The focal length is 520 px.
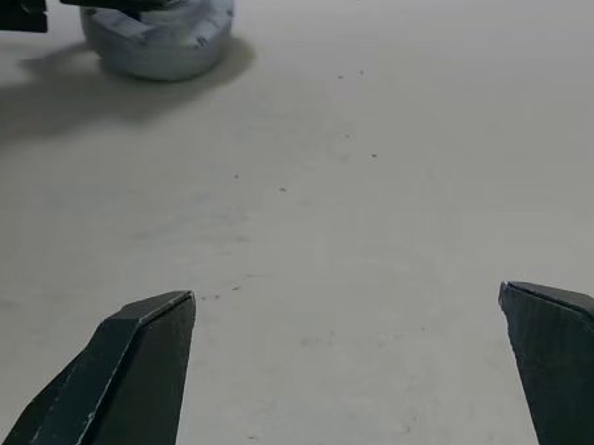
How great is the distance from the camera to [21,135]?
27.1 centimetres

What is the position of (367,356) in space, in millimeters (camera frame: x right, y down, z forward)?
(26, 49, 186)

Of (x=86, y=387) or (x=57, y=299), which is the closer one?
(x=86, y=387)

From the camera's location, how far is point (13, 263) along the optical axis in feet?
0.688

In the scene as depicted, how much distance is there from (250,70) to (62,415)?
0.982 ft

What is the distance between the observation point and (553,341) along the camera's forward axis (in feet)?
0.272

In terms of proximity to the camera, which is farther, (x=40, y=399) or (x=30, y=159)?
(x=30, y=159)

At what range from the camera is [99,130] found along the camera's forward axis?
10.95 inches

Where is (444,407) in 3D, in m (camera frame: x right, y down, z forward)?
(0.050, 0.063, 0.173)

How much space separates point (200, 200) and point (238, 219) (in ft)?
0.074

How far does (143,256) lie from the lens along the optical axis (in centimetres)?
21.5

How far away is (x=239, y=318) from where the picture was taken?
0.195 meters

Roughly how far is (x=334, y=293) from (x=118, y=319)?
0.452ft

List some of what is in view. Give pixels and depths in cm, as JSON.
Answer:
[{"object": "motor housing", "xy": [159, 28], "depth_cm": 29.6}]

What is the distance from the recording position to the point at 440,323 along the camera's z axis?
198 mm

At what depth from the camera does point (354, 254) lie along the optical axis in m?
0.222

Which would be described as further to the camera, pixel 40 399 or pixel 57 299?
pixel 57 299
